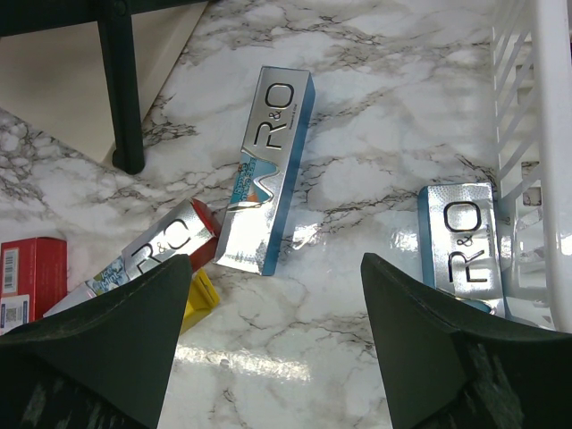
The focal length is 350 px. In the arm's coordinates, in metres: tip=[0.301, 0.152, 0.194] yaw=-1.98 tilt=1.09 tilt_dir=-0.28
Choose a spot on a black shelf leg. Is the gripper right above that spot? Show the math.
Black shelf leg: pixel (121, 90)
Spot straight below the gripper: (328, 276)
Error right in the picture: about -0.170 m
Error up in the picture: about 0.163 m
Picture right, in the arm's axes = (cos(yaw), sin(yaw)) = (cos(-1.98), sin(-1.98)) = (-0.398, -0.917)
Picture up, in the arm's axes = (-sin(yaw), cos(yaw)) = (0.917, -0.398)
Move = error right * picture right + error up * picture up = -0.170 * (-0.398, -0.917) + 0.163 * (0.917, -0.398) = (0.217, 0.091) m
New position = tip + move = (0.301, 0.152) + (0.217, 0.091) = (0.518, 0.243) m
Length of the move = sqrt(0.217^2 + 0.091^2) = 0.235 m
Lined up (within 0.02 m)? 0.235 >= 0.02, so no
